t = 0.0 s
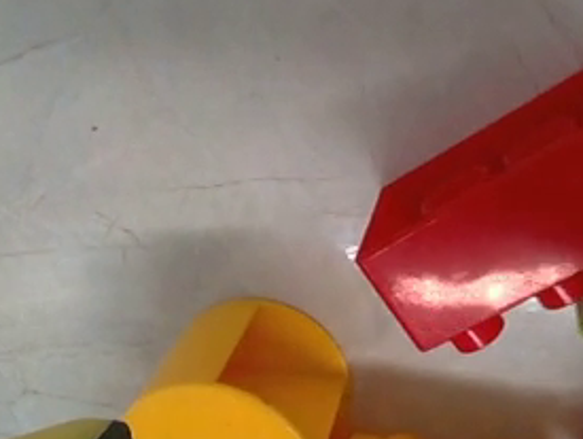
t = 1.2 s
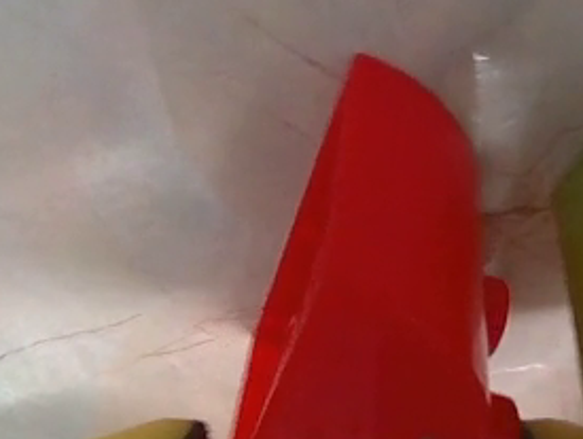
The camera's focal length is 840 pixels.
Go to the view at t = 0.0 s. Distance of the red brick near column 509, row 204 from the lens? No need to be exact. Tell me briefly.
12 centimetres, roughly.
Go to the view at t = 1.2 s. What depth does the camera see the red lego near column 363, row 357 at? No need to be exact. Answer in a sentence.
The depth is 7 centimetres.
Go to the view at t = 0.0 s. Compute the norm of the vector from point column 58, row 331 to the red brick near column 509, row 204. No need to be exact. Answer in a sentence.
I get 11 centimetres.
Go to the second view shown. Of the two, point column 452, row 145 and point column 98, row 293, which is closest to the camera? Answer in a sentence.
Point column 452, row 145 is closer.
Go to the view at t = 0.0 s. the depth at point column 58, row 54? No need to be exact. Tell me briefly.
16 centimetres from the camera.
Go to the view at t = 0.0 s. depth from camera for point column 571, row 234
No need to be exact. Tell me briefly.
Looks like 12 centimetres.
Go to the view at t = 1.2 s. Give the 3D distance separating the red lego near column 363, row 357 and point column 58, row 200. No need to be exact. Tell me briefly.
Estimated: 5 centimetres.
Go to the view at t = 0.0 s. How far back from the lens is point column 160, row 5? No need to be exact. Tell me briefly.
Approximately 15 centimetres.
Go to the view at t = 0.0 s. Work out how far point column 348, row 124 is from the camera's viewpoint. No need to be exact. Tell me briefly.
15 centimetres.
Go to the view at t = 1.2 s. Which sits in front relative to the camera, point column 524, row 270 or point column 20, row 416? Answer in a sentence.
I'd say point column 524, row 270.
